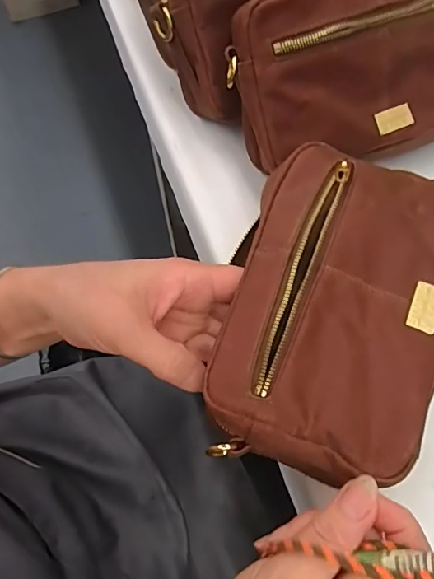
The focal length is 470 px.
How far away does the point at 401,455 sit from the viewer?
226 millimetres

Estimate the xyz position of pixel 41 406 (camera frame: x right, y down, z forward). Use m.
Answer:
(-0.182, 0.122, 0.482)

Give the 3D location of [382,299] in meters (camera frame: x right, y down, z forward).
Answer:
(0.088, 0.006, 0.250)

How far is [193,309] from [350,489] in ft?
0.418

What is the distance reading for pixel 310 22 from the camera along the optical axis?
0.294 m

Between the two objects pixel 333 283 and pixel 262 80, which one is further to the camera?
pixel 262 80

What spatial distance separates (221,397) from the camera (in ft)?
0.791

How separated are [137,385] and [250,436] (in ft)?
1.071

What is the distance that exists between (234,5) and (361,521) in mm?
328

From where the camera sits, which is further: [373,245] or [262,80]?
[262,80]

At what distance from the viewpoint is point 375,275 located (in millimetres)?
253

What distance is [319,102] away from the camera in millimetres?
313

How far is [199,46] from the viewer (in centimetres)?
33.7

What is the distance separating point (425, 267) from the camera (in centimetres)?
25.7

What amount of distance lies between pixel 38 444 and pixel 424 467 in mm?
339

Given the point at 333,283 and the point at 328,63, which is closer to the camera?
the point at 333,283

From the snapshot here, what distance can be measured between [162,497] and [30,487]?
0.479 feet

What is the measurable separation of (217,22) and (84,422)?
37.6cm

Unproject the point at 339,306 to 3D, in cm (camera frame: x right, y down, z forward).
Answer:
(6.5, 0.9, 24.9)

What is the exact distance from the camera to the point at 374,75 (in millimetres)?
321

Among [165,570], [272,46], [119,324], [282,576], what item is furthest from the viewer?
[165,570]

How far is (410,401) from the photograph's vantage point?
0.234 metres

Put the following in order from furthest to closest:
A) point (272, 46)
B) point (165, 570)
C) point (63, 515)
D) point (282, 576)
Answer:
point (165, 570) → point (63, 515) → point (272, 46) → point (282, 576)
